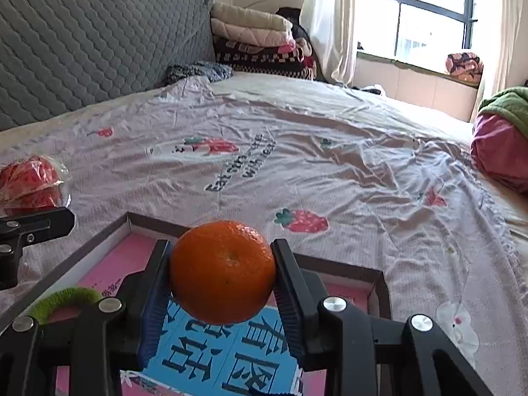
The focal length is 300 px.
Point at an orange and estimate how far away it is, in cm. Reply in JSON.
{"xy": [222, 263], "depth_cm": 9.5}
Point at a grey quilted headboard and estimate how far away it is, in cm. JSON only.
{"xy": [19, 32], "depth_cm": 62.5}
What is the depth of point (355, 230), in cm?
38.9
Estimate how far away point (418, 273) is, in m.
0.296
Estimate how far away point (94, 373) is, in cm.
5.1
